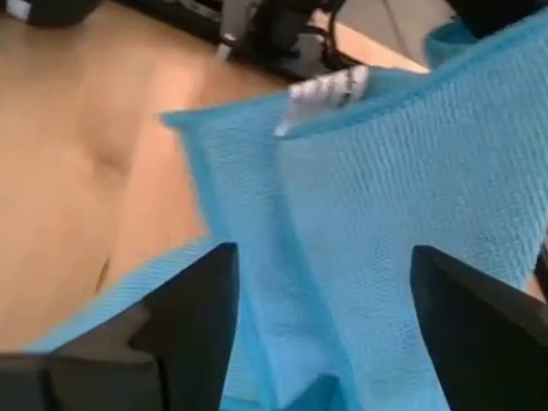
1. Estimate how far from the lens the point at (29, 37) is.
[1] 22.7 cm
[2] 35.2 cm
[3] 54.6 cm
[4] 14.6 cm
[2] 35.2 cm
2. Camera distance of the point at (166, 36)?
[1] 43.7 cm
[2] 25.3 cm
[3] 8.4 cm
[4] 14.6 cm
[1] 43.7 cm
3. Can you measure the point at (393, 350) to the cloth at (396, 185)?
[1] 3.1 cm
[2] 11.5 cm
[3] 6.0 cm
[3] 6.0 cm
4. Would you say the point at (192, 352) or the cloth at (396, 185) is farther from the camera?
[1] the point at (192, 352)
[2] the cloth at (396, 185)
[2] the cloth at (396, 185)
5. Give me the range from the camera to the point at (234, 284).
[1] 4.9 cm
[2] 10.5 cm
[2] 10.5 cm
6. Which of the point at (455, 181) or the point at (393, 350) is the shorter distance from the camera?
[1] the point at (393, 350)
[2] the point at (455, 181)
[2] the point at (455, 181)
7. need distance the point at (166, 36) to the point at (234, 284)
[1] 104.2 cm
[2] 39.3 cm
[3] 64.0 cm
[2] 39.3 cm
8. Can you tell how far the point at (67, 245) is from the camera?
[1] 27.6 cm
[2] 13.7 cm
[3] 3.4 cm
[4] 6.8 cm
[1] 27.6 cm
